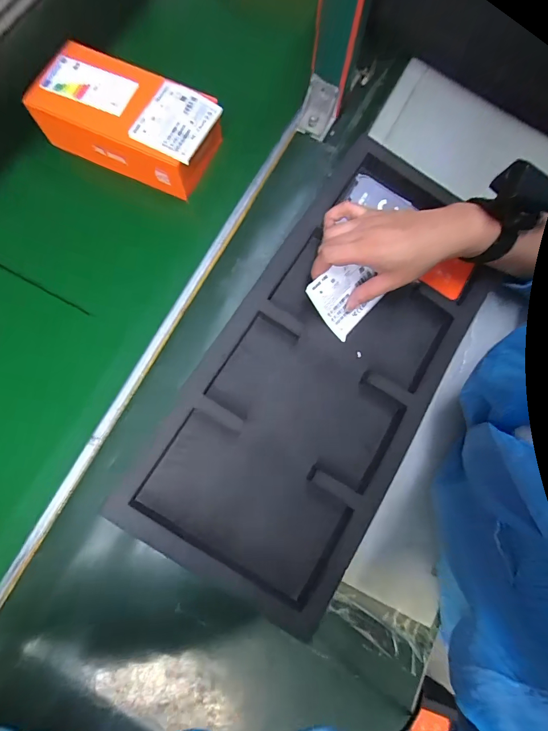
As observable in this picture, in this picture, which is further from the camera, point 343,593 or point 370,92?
point 370,92

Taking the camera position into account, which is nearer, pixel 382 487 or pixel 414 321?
pixel 382 487

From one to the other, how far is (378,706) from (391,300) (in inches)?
15.98

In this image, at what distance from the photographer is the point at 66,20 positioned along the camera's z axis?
0.663 meters

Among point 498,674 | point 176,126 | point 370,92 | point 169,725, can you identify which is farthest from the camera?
point 370,92

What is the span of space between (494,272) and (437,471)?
0.232 metres

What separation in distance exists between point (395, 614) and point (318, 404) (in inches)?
8.88

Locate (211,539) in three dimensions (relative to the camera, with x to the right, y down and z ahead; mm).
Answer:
(-61, 168, 335)

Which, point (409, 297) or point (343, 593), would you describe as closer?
point (343, 593)

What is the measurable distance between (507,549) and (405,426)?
0.514ft

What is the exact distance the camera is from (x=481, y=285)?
383 mm

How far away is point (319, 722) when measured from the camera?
0.313 metres

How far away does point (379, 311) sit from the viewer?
0.393 meters

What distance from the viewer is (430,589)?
356 millimetres

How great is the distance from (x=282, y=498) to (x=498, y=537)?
189mm

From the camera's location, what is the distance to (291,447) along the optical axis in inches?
14.08

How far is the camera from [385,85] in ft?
1.450

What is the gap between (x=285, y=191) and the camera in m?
0.415

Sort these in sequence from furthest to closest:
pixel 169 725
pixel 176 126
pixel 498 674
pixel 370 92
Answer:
pixel 370 92 > pixel 176 126 > pixel 169 725 > pixel 498 674

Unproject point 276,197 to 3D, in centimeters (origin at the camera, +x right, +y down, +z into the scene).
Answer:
(0.3, -20.0, 41.2)

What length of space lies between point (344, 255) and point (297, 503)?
24.9 centimetres

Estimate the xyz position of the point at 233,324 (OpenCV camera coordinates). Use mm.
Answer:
(-41, -42, 351)

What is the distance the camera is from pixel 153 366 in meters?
0.373
